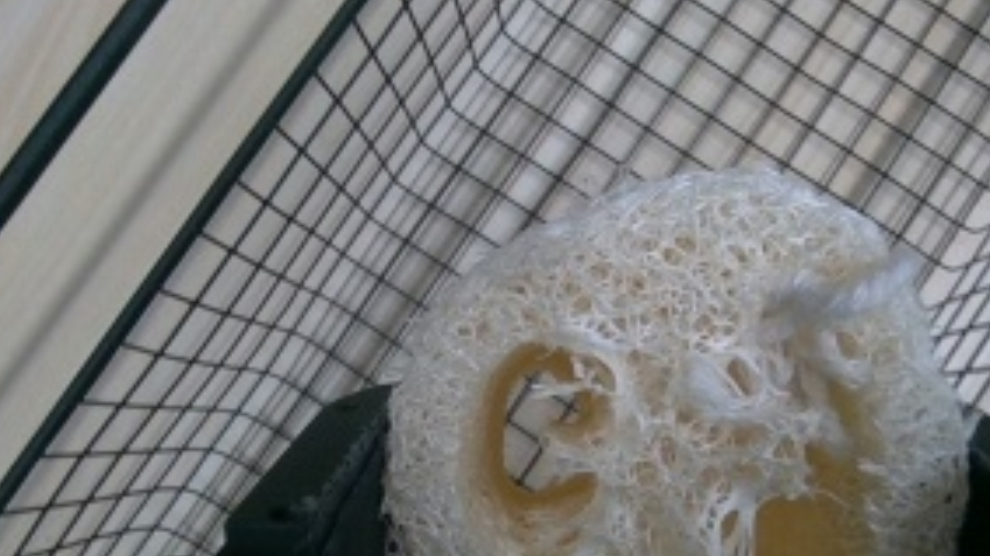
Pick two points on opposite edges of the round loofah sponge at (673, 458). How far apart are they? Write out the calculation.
Physical size ≈ 4.9 cm
Endpoints: (402, 547), (937, 373)
Size in the image = √((937 − 402)² + (547 − 373)²) = 563 px
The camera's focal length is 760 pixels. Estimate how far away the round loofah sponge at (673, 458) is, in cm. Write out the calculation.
Distance = focal length × physical size ÷ size in the image = 760 × 4.9 ÷ 563 = 6.6 cm
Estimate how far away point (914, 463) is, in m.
0.06
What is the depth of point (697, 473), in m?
0.07
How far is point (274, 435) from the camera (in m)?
0.21
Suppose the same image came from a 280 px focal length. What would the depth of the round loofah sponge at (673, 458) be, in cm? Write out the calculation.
Distance = focal length × physical size ÷ size in the image = 280 × 4.9 ÷ 563 = 2.4 cm
